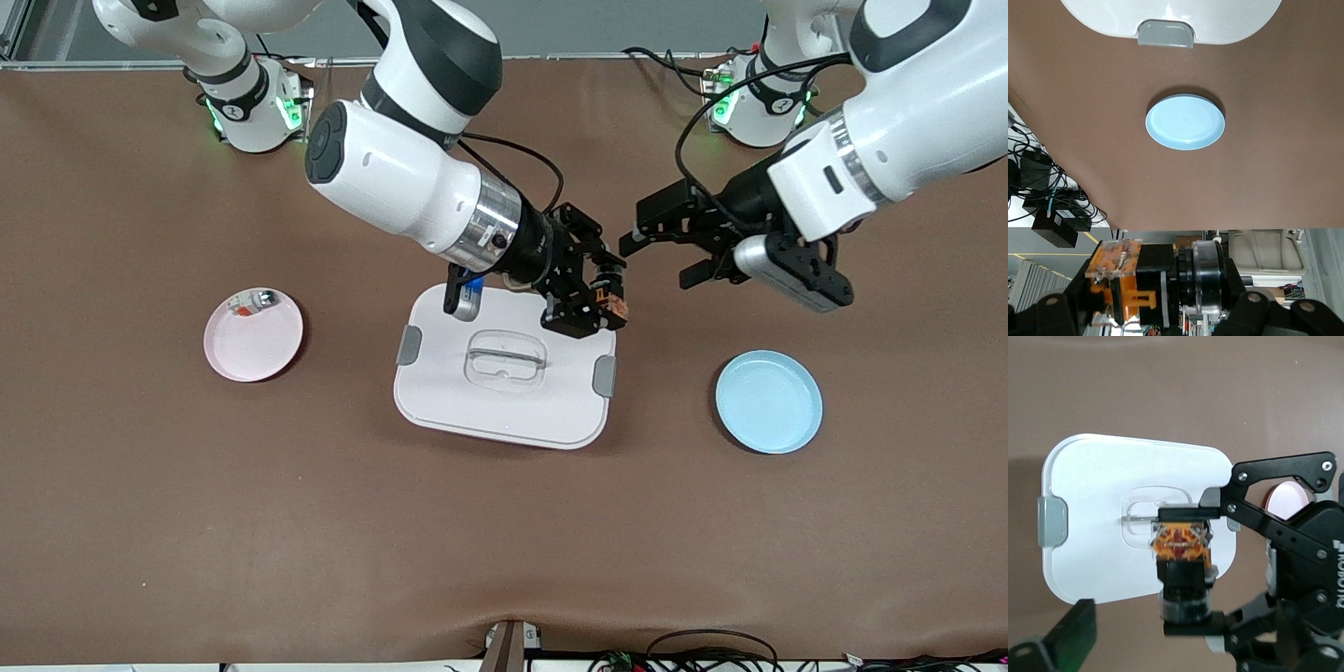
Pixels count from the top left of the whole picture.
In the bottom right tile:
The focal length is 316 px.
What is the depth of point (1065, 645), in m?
0.119
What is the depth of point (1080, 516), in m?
0.425
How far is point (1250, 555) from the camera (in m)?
0.820
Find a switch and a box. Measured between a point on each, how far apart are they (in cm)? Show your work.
Switch: at (1182, 545), depth ~ 15.7 cm
Box: at (1093, 545), depth ~ 43.6 cm
Offset in the image plane ~ 14.9 cm
Depth offset = 43.6 - 15.7 = 27.9 cm
Straight-line distance = sqrt(offset in the image plane**2 + depth offset**2) = sqrt(14.9**2 + 27.9**2) = 31.6 cm
